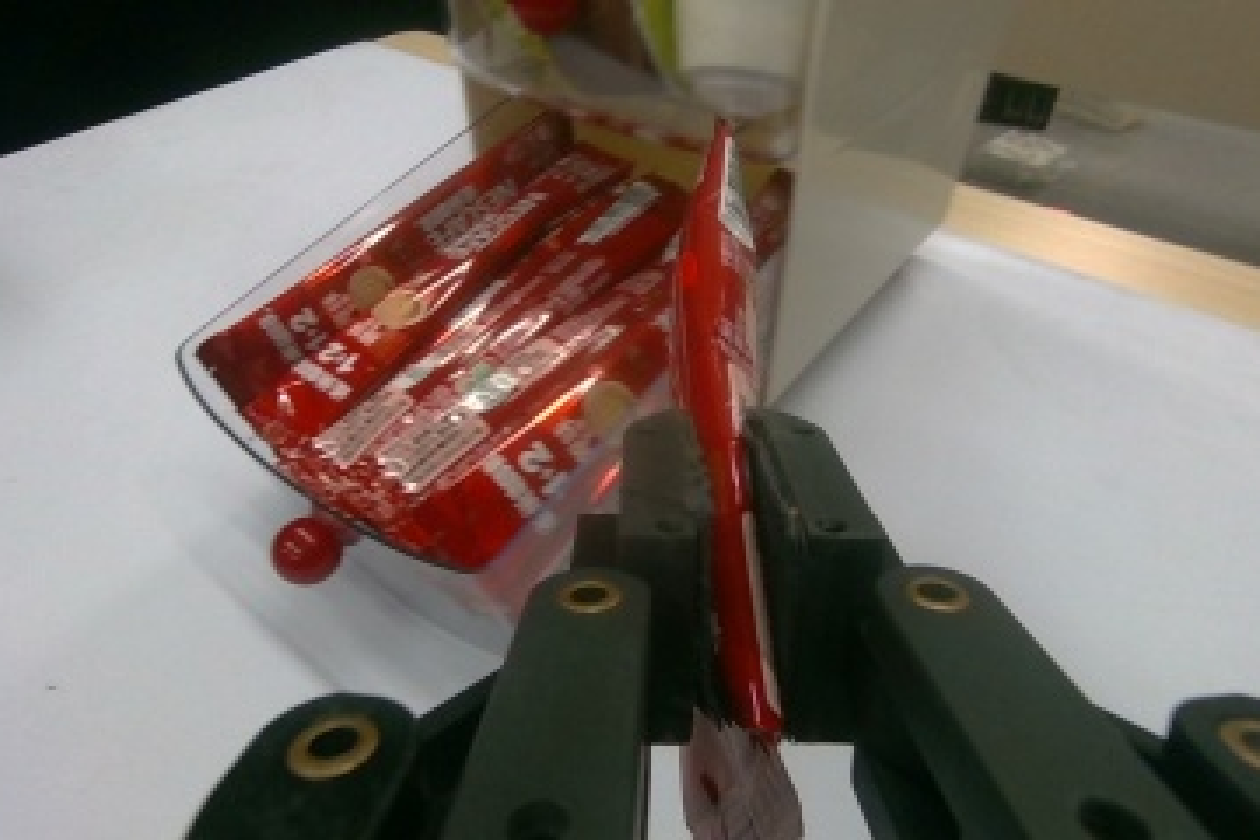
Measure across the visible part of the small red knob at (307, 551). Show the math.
Physical size ≈ 1.6 cm
Endpoints: (284, 527), (328, 572)
Size in the image = √((328 - 284)² + (572 - 527)²) = 63 px
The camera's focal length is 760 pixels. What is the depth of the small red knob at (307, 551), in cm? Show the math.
Depth = focal length × physical size / size in the image = 760 × 1.6 / 63 = 19.3 cm
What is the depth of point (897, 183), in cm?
25.6
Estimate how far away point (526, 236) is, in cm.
24.4
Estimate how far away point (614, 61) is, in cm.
19.1
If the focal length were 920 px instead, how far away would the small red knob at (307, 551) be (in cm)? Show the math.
Depth = focal length × physical size / size in the image = 920 × 1.6 / 63 = 23.4 cm
